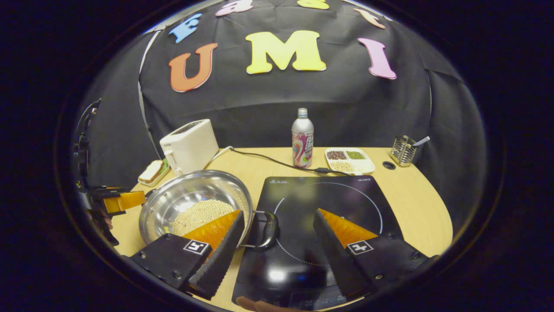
Question: How far should the jaws open to grab the patterned bottle at [302, 138] (cm)? A rough figure will do. Leave out the unit.
Answer: 6

Question: Between the induction cooktop at [329, 204] and the patterned bottle at [302, 138], which is nearer the lens?
Answer: induction cooktop

